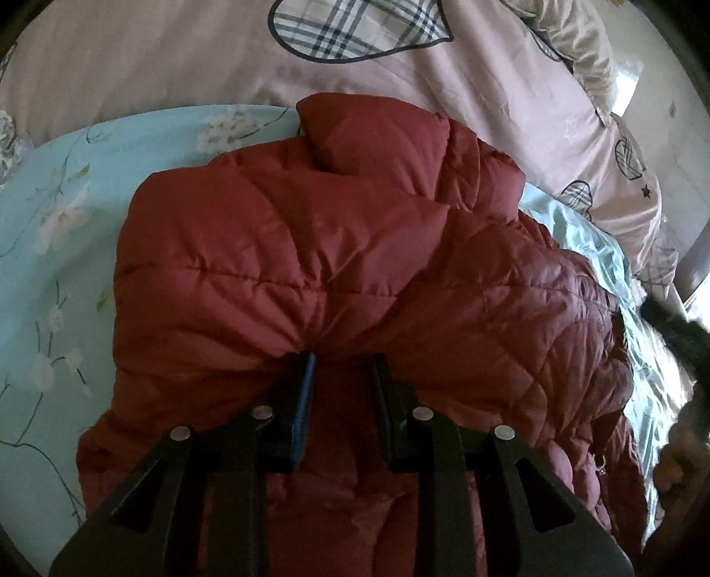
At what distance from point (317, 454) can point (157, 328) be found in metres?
0.080

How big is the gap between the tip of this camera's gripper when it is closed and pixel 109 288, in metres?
0.174

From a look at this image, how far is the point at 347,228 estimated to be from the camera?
113 millimetres

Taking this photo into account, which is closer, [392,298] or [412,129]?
[392,298]

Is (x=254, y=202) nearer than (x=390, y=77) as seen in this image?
Yes

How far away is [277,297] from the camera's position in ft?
0.344

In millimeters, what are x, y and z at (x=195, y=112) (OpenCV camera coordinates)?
(-150, -182, 207)

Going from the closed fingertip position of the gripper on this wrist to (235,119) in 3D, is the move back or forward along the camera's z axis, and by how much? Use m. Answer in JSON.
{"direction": "forward", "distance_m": 0.088}

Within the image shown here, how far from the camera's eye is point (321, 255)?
0.358 ft

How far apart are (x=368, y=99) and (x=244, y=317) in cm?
20.1

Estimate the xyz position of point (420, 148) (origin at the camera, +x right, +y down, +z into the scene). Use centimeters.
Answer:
(6.7, -12.2, 20.7)

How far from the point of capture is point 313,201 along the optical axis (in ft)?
0.375

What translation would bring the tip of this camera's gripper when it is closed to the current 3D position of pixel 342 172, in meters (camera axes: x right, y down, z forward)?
(0.000, -0.125, 0.067)

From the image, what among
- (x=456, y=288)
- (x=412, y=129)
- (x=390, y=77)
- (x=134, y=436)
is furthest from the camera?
(x=390, y=77)

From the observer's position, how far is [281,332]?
0.107 meters

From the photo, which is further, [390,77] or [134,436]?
[390,77]

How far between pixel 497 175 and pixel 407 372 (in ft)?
0.769

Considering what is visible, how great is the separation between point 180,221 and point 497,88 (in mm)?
377

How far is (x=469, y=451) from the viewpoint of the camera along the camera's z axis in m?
0.066

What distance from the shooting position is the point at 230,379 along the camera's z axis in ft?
0.322

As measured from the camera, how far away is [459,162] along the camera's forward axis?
8.79 inches

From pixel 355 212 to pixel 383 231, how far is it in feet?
0.048

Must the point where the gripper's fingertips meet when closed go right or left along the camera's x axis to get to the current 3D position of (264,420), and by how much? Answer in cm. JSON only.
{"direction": "left", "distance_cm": 2.3}

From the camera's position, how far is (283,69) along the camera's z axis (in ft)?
0.673

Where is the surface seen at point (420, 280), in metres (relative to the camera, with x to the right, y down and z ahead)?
(0.037, -0.005, 0.126)

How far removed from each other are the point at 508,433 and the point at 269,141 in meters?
0.269

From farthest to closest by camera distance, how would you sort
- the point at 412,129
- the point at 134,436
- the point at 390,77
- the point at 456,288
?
the point at 390,77 → the point at 412,129 → the point at 456,288 → the point at 134,436
